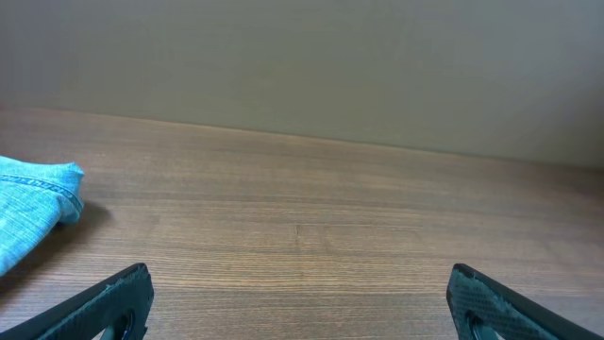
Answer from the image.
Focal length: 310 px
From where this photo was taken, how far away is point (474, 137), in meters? about 0.689 m
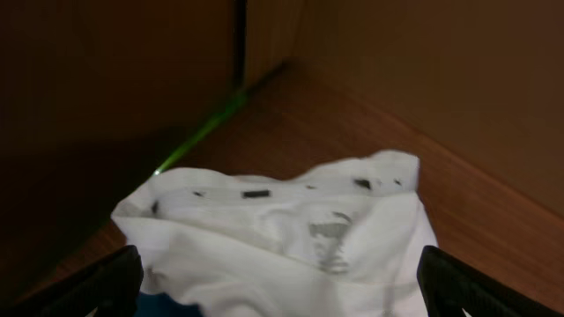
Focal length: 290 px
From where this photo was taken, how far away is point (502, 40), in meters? about 0.304 m
